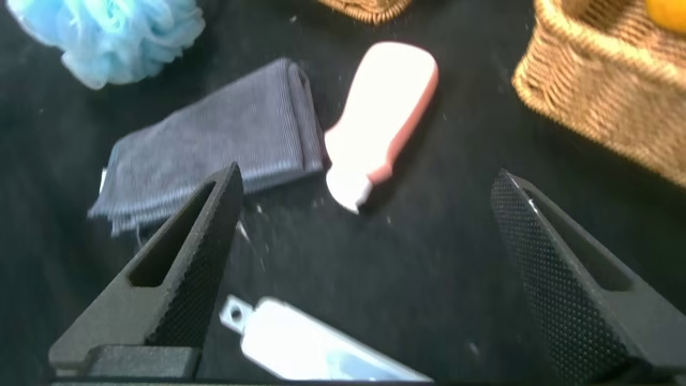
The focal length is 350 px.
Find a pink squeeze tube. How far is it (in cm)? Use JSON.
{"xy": [397, 76], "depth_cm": 23.1}
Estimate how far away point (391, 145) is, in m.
0.222
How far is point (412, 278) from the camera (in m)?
0.213
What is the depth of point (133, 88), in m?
0.338
